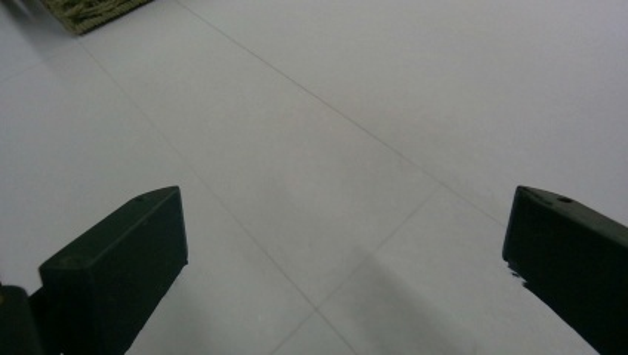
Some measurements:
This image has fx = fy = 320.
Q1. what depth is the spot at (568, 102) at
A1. 195 millimetres from the camera.

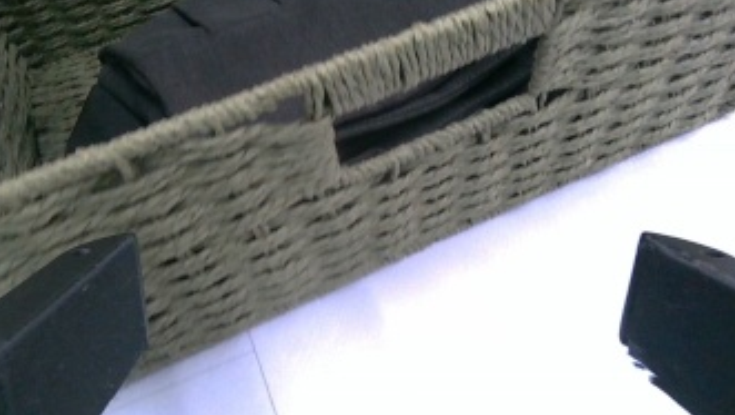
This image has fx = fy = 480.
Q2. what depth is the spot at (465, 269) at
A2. 230 millimetres from the camera.

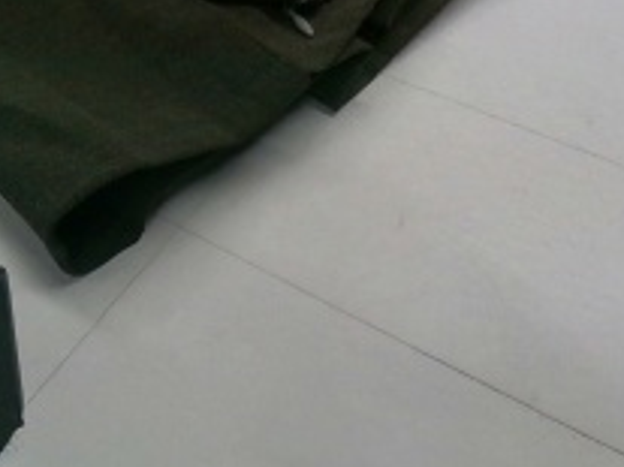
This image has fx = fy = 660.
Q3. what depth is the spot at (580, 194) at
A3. 207 millimetres from the camera.

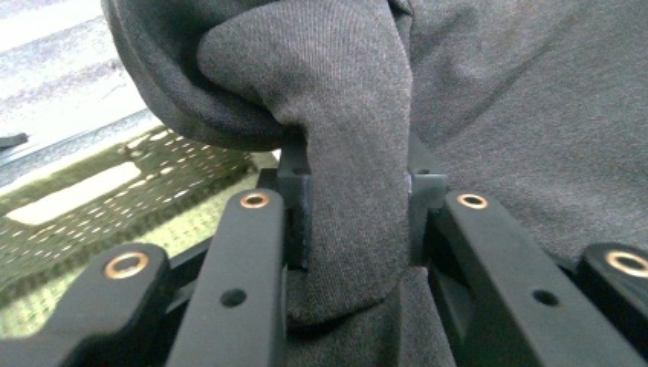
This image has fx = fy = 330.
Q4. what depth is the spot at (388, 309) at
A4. 89 millimetres from the camera.

